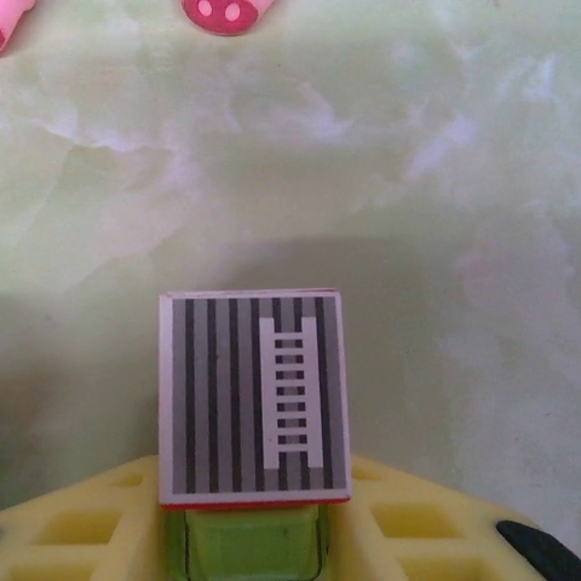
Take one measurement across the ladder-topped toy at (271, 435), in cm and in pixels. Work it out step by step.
Actual size ≈ 2.6 cm
Endpoints: (159, 435), (347, 435)
Size in the image = 347 - 159 = 188 px
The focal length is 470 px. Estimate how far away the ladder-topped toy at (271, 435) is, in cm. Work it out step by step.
Depth = focal length · actual size / size in the image = 470 · 2.6 / 188 = 6.5 cm
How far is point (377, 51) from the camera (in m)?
0.119
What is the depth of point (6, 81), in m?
0.114
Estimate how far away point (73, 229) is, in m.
0.107
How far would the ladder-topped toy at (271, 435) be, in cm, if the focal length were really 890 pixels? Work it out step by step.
Depth = focal length · actual size / size in the image = 890 · 2.6 / 188 = 12.3 cm
